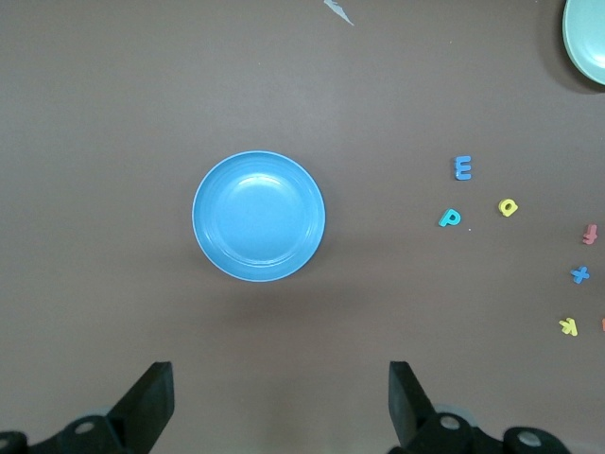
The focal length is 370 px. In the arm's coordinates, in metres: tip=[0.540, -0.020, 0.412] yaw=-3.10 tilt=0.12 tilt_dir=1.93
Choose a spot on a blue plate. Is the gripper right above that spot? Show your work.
Blue plate: at (259, 212)
Spot straight below the gripper: (288, 217)
Gap right in the image ≈ -0.045 m
Gap up in the image ≈ 0.009 m
Image right, in the arm's axes = (cos(yaw), sin(yaw)) = (cos(-3.10), sin(-3.10)) = (-0.999, -0.042)
Image up, in the arm's axes = (-sin(yaw), cos(yaw)) = (0.042, -0.999)
Move = gap right · image right + gap up · image up = -0.045 · (-0.999, -0.042) + 0.009 · (0.042, -0.999) = (0.045, -0.007) m
Target = tip + move = (0.540, -0.020) + (0.045, -0.007) = (0.585, -0.027) m
Distance to move = √(0.045² + (-0.007)²) = 0.046 m
Lined up (within 0.02 m)? 0.046 ≥ 0.02, so no
